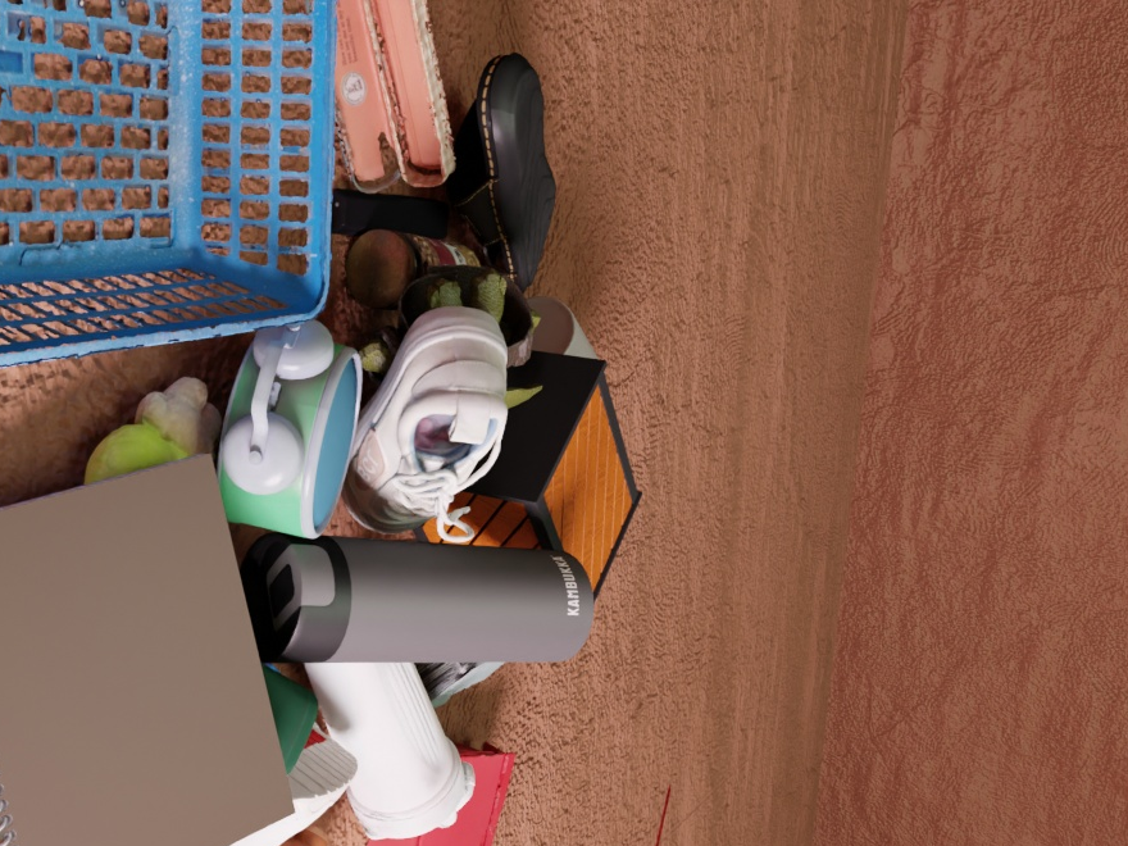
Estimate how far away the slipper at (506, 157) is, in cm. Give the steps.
Edges: (525, 58), (488, 261)
Physical size across the line of sight: about 16.2 cm
Apparent size = sqrt((525 - 488)^2 + (261 - 58)^2) = 206 px
Focal length: about 1180 px
Distance = focal length * physical size / apparent size = 1180 * 16.2 / 206 = 92.8 cm
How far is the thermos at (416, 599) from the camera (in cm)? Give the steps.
Edges: (244, 594), (593, 610)
Physical size across the line of sight: about 23.8 cm
Apparent size = sqrt((593 - 244)^2 + (610 - 594)^2) = 349 px
Distance = focal length * physical size / apparent size = 1180 * 23.8 / 349 = 80.5 cm
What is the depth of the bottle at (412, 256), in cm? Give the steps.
Edges: (355, 301), (464, 246)
Physical size across the line of sight: about 8.9 cm
Apparent size = sqrt((464 - 355)^2 + (301 - 246)^2) = 122 px
Distance = focal length * physical size / apparent size = 1180 * 8.9 / 122 = 86.1 cm
